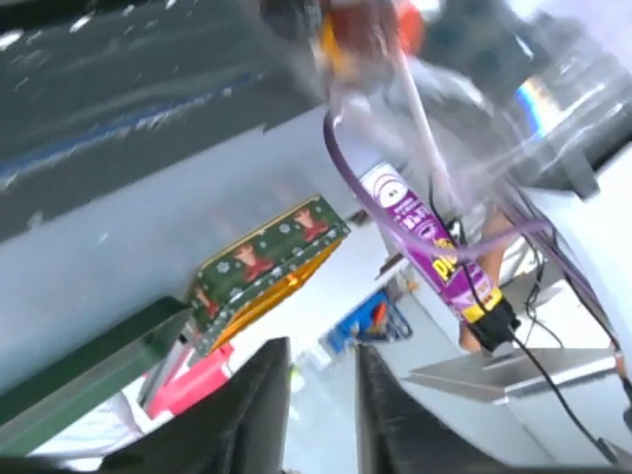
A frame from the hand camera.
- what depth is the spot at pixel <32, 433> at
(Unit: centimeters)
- Approximately 46.1 centimeters.
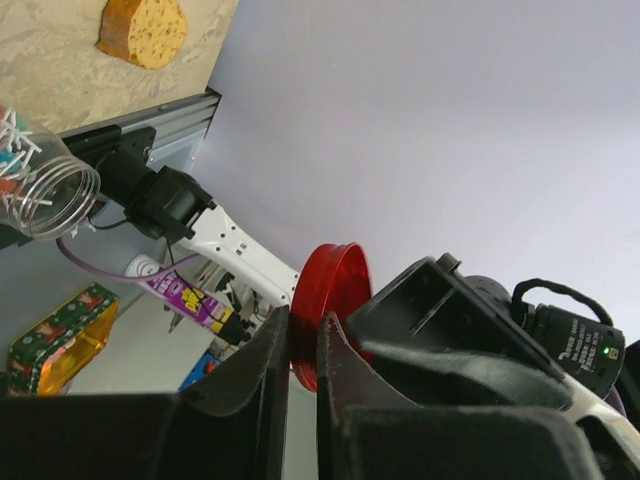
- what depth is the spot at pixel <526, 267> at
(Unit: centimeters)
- Approximately 74.8 centimeters.
